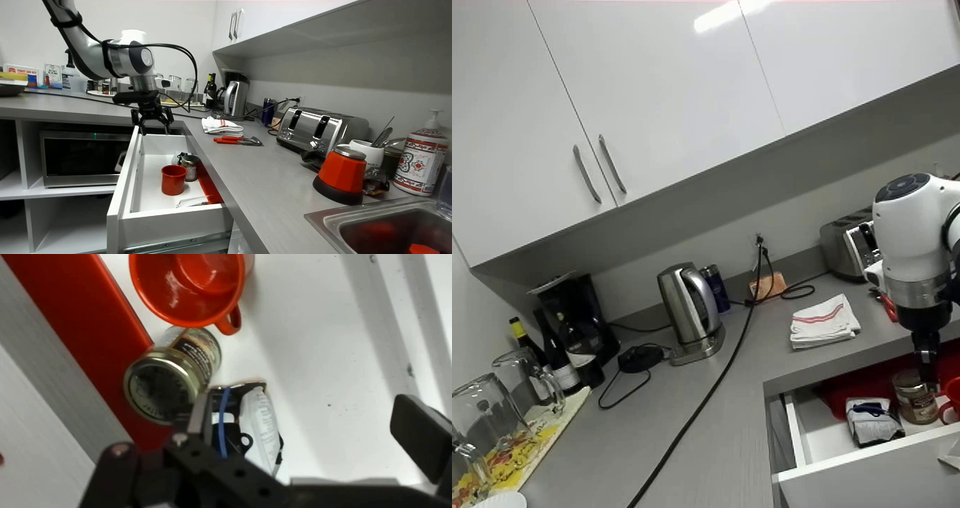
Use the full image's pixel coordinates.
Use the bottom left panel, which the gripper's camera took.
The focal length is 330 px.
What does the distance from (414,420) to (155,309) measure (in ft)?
0.673

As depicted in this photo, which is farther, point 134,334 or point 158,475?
point 134,334

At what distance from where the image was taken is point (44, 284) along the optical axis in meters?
0.366

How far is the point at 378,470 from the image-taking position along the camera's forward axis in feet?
1.278

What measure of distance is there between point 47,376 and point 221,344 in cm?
18.5

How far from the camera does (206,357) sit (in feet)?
1.051

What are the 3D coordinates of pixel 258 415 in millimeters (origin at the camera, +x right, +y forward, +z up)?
(34, 346, -36)

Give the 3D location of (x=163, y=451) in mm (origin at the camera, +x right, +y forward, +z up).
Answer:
(-21, 115, -24)

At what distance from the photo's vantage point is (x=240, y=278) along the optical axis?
9.27 inches

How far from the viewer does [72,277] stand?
352mm

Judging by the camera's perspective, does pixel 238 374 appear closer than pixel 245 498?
No

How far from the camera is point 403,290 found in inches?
10.63

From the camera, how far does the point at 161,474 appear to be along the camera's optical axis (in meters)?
0.112

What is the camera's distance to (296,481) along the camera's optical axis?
1.403ft

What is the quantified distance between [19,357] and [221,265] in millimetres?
188

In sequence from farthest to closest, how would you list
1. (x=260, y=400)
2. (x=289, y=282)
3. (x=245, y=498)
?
(x=260, y=400) → (x=289, y=282) → (x=245, y=498)

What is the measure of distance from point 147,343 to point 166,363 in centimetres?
9.7
